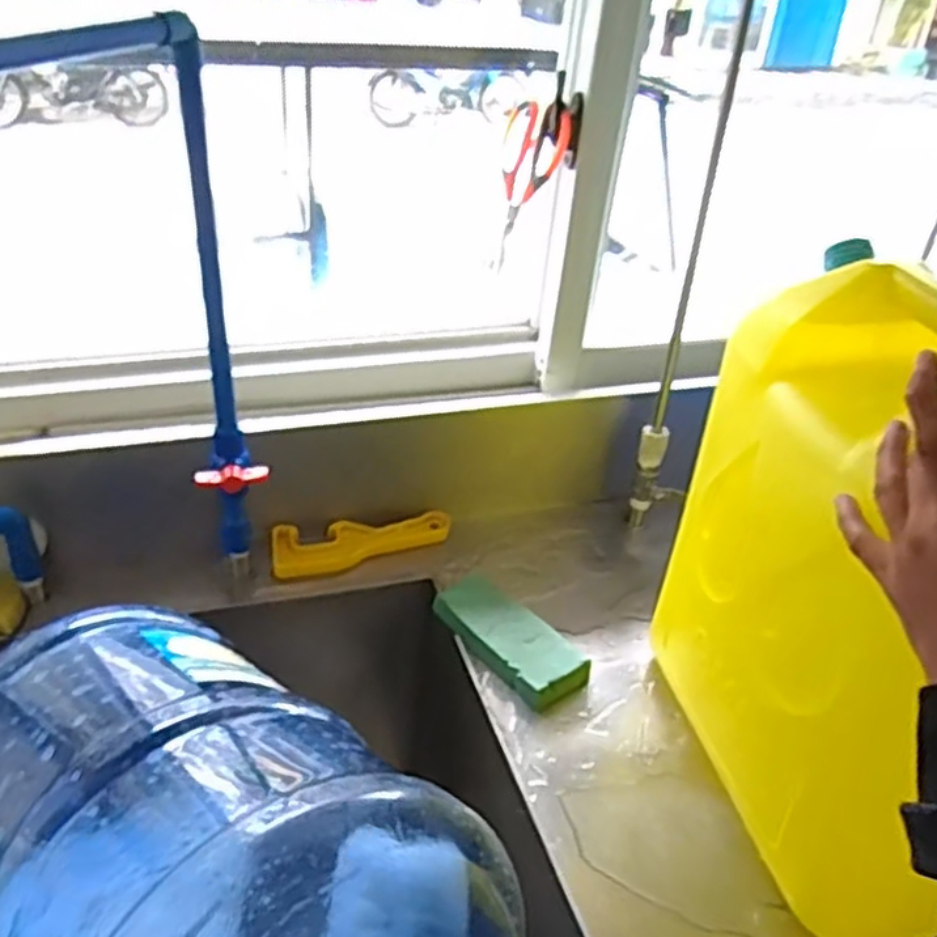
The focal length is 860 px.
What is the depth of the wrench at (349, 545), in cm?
95.4
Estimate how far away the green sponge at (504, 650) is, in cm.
84.1
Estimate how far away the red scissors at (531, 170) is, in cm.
89.3
